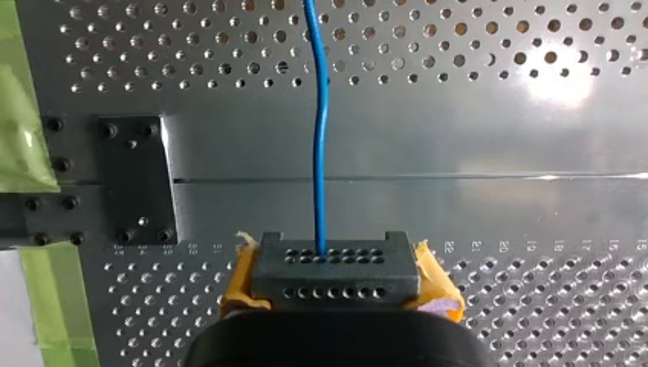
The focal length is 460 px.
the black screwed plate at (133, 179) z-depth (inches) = 13.6
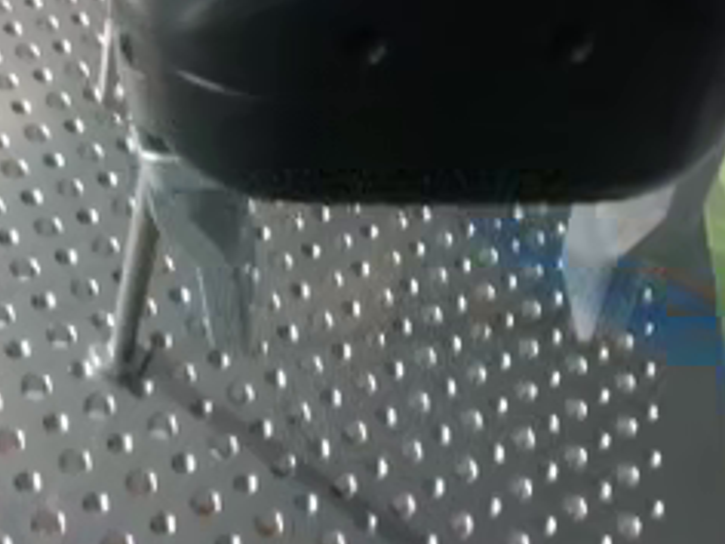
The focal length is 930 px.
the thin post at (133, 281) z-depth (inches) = 10.6
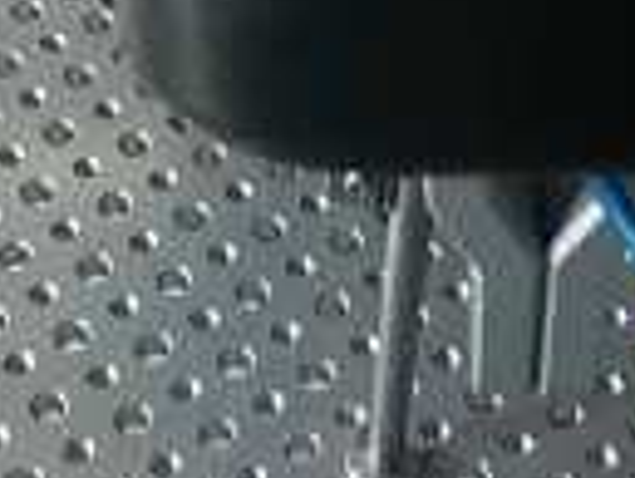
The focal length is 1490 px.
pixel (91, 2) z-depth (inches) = 16.9
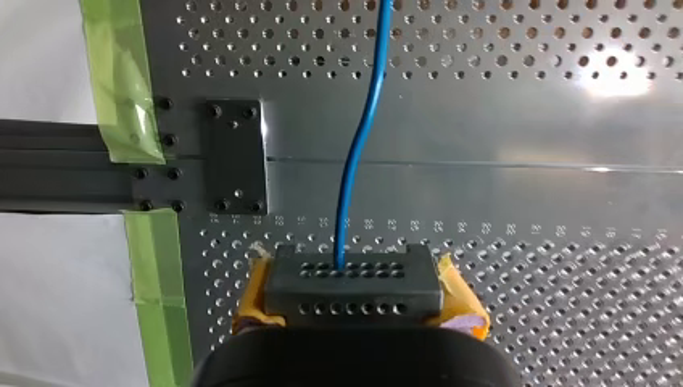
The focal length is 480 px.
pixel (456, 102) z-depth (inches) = 15.1
